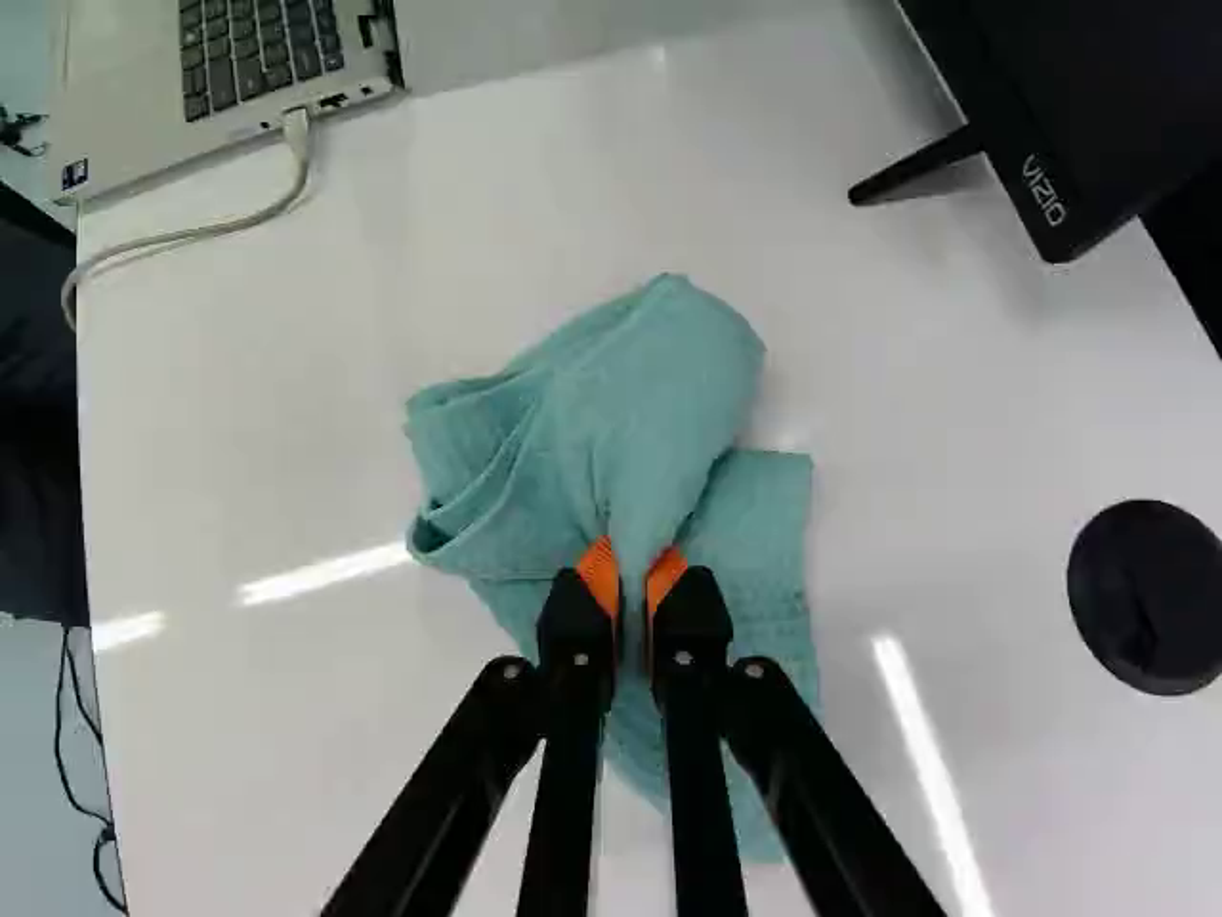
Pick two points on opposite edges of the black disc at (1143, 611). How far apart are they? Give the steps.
Real span ~ 8.9 cm
Edge pixels: (1143, 499), (1143, 692)
Apparent span = 692 - 499 = 193 px
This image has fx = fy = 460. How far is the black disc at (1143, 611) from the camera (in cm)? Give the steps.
Distance from the camera = focal length * real span / apparent span = 460 * 8.9 / 193 = 21.2 cm
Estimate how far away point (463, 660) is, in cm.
20.8
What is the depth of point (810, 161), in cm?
25.8
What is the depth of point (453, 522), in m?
0.19
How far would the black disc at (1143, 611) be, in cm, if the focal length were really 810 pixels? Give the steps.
Distance from the camera = focal length * real span / apparent span = 810 * 8.9 / 193 = 37.4 cm
